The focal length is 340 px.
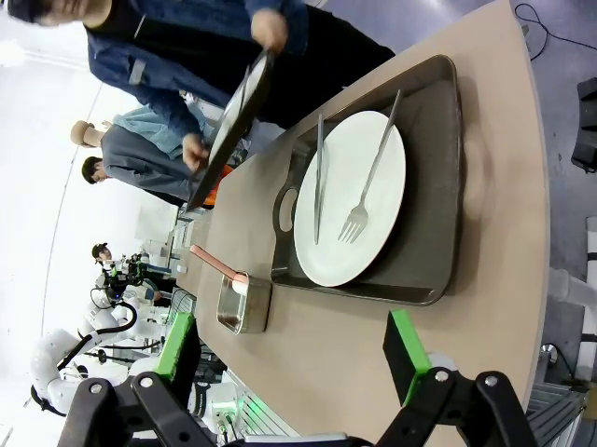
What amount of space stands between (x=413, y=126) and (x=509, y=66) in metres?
0.147

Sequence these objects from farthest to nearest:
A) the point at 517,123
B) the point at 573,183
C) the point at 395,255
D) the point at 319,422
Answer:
the point at 573,183, the point at 319,422, the point at 395,255, the point at 517,123

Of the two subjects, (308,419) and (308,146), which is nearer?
(308,419)

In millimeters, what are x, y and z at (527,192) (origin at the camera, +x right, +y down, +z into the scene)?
(202, -33, 253)

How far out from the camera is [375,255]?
0.381m

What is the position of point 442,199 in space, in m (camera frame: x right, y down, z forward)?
(0.152, -0.032, 0.338)

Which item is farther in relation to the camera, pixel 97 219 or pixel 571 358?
pixel 97 219

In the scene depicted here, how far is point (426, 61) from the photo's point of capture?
351 millimetres

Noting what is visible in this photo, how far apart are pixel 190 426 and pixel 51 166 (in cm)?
486.8

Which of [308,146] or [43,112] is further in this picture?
[43,112]

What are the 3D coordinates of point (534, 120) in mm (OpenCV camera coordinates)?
(221, -102, 252)

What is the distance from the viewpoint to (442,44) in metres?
0.382

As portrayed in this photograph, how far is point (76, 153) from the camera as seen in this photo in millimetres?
3794

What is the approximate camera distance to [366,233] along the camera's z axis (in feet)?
1.356

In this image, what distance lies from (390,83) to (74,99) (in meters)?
5.117

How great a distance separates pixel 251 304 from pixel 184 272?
227.5 cm

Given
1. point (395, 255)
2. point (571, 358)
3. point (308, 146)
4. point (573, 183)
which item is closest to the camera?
point (395, 255)

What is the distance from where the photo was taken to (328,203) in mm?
520

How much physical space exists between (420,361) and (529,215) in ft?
0.737

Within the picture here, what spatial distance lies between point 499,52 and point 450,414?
37.3cm

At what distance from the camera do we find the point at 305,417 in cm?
46.3

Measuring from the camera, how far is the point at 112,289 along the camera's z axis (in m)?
1.143

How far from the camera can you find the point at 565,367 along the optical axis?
0.743 meters
